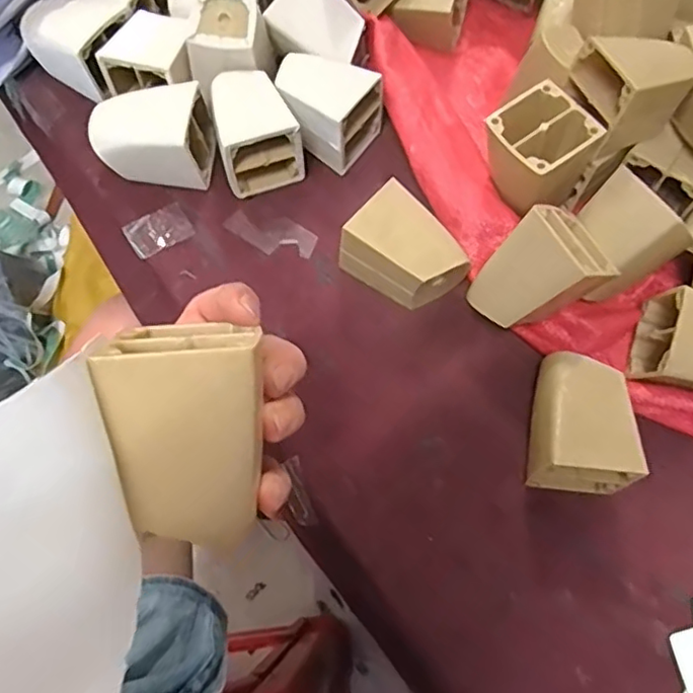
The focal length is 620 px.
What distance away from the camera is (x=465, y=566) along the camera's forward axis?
37.5 cm

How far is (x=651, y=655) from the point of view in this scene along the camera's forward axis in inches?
13.97

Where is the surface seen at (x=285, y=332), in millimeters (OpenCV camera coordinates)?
(-44, -10, 445)

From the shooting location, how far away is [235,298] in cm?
24.4

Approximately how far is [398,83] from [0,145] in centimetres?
117.6

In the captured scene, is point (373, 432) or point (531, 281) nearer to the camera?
point (531, 281)

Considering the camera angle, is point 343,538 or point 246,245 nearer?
point 343,538

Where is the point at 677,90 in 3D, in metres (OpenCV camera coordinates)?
(0.213, -0.164, 0.396)

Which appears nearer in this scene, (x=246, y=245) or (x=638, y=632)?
(x=638, y=632)

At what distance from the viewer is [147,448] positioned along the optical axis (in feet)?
0.69

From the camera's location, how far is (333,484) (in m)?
0.40

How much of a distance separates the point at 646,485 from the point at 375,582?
18.5cm

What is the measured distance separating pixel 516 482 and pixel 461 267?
0.14 metres

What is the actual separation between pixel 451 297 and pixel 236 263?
16.0cm

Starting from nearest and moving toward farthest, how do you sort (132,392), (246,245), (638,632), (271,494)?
(132,392) < (271,494) < (638,632) < (246,245)

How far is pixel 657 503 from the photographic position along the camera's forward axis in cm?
39.2

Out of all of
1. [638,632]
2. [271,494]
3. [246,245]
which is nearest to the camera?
[271,494]

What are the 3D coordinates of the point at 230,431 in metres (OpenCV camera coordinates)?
(-0.040, 0.029, 0.212)

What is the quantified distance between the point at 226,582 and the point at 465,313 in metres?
0.77

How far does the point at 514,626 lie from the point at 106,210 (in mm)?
411

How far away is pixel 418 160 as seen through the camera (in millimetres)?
445

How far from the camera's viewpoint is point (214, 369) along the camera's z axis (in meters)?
0.21

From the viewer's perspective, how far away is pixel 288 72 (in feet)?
1.49
